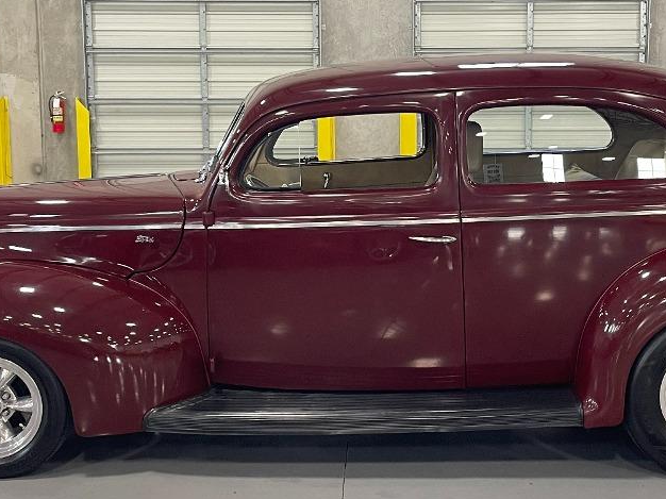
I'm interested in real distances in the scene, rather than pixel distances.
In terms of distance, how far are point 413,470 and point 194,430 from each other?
0.89 metres

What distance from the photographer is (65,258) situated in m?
4.16

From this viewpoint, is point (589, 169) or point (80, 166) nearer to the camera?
point (589, 169)

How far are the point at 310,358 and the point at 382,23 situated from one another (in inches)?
333

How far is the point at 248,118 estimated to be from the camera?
162 inches

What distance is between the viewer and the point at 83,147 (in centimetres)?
1191

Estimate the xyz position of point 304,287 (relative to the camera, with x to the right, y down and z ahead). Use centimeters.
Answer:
(-11, 15, 401)

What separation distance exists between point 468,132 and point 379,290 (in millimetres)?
734

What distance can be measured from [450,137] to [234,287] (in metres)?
1.06

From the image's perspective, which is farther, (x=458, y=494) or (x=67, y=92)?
(x=67, y=92)

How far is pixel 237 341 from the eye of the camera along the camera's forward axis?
4095mm

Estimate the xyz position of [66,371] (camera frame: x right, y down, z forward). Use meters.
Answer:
(-1.01, 0.46, 3.89)

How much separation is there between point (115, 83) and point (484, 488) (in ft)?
31.0

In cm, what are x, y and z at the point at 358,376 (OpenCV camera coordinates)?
(10, 51, 410)

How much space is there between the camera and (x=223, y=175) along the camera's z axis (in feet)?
13.3

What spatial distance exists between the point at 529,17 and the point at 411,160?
26.9ft

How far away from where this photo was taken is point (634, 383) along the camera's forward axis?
12.4ft

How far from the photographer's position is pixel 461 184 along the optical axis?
13.0ft

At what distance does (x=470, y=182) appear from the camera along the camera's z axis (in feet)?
13.0

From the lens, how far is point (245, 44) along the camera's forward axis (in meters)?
12.1
